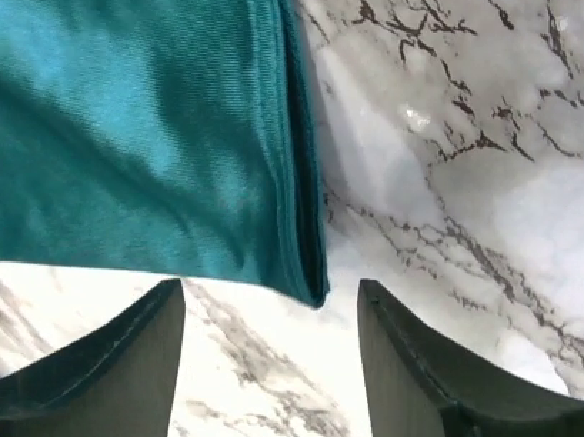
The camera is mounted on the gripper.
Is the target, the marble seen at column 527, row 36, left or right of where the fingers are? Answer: Right
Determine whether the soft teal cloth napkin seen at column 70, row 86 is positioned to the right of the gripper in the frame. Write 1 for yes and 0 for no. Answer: 0
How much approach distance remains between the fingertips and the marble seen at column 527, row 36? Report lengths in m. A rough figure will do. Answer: Roughly 0.02 m
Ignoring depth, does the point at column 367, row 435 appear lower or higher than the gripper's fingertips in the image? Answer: Lower
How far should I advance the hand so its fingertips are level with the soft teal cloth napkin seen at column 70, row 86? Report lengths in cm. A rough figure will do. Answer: Roughly 5 cm
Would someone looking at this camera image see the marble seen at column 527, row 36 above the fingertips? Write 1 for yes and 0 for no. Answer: 1
